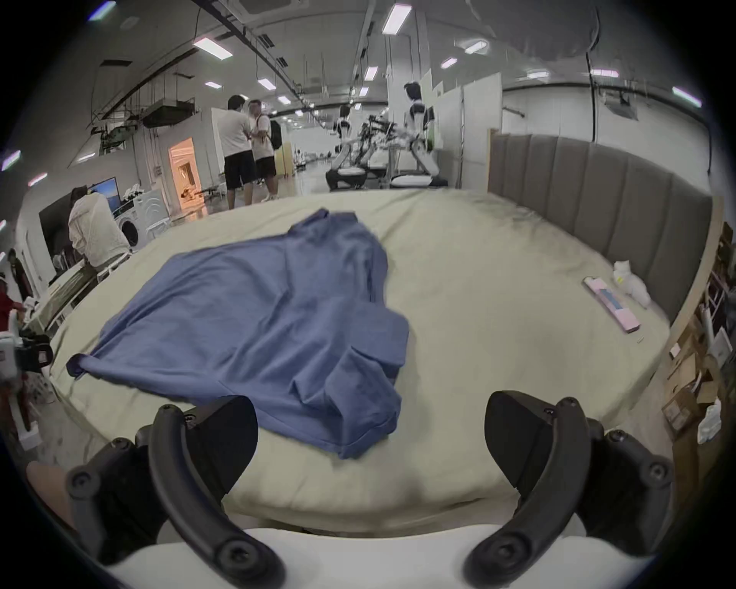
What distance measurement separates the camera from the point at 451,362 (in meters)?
0.212

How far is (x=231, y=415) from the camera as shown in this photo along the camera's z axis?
0.223ft

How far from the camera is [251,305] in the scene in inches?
11.55

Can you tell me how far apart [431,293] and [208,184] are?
8.130 meters

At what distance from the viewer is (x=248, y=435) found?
0.074 metres

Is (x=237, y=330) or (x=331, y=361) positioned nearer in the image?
(x=331, y=361)

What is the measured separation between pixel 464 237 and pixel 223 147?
3.129m

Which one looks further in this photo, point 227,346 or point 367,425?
point 227,346

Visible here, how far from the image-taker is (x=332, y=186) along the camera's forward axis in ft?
12.016

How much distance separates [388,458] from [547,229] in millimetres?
798

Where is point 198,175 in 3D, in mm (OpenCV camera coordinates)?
(-5602, -3926, 5056)

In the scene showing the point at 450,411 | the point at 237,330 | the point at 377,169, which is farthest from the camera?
the point at 377,169

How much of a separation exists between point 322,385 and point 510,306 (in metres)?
0.276

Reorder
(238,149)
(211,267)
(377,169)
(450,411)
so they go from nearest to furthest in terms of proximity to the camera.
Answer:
(450,411) < (211,267) < (238,149) < (377,169)

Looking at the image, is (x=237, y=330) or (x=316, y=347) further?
(x=237, y=330)

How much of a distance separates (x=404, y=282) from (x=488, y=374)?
0.186 m

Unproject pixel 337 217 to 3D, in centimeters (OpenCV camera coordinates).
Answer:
(-7.7, -19.2, 51.9)

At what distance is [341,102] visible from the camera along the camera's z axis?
5.378m

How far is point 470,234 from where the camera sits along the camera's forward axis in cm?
49.3

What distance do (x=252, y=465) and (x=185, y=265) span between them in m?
0.540

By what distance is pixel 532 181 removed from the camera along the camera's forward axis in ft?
2.163

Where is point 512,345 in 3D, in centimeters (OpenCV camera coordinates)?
(17.4, 6.1, 22.2)

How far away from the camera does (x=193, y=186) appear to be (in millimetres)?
5213
